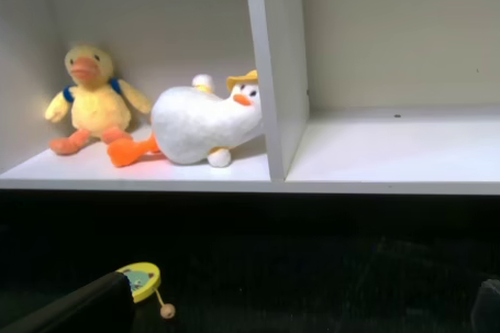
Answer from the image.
- remaining TCP advance to the yellow plush duck near (93,101): 0.327 meters
- fingertip plane to the white goose plush near (203,124): 0.239 meters
- side offset from the fingertips to the white goose plush near (203,124): left: 0.097 meters
